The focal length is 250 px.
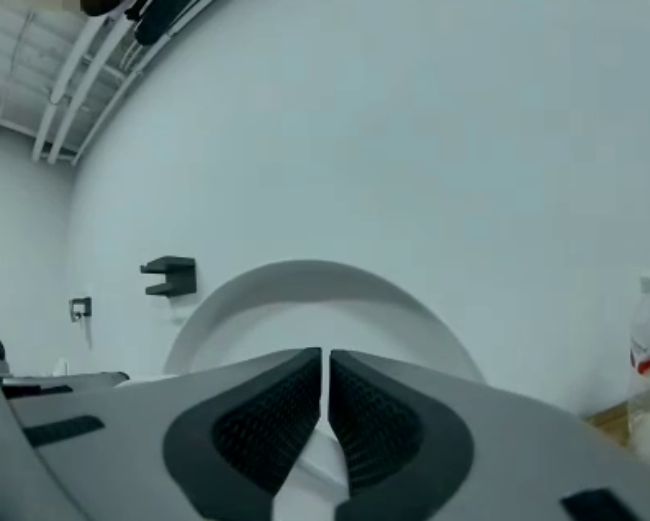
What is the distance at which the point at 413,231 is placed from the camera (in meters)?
0.404

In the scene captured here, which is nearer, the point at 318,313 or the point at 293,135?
the point at 318,313

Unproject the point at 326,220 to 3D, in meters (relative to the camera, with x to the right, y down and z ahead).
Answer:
(0.003, -0.079, 0.483)

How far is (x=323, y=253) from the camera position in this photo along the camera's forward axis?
0.479m

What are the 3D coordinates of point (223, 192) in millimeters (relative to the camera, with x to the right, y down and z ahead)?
(-281, -184, 637)

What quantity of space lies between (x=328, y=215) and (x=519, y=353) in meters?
0.409

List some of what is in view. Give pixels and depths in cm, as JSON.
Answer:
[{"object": "seat", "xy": [302, 295], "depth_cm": 23.7}]

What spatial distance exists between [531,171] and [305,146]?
453 millimetres

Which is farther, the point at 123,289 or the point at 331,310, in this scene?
the point at 123,289

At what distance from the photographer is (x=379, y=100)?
0.449m

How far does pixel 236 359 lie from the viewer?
25.3cm

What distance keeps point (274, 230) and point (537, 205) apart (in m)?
0.507

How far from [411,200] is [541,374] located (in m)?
0.353

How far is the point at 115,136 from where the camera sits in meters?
1.230

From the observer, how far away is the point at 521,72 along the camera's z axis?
31.4 cm

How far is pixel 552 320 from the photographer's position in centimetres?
29.0

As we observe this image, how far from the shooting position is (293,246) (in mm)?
512

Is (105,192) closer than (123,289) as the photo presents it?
No
